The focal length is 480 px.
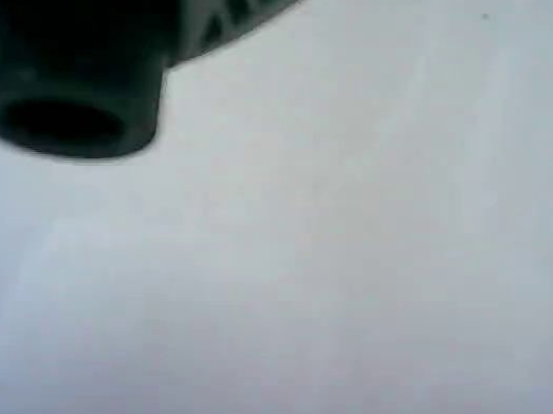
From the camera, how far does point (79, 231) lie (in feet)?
0.71

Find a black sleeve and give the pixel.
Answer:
(63,94)

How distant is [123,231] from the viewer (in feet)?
0.71

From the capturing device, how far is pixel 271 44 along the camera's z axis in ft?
0.63

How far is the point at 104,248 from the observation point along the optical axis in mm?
219

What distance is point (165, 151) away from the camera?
0.21 metres
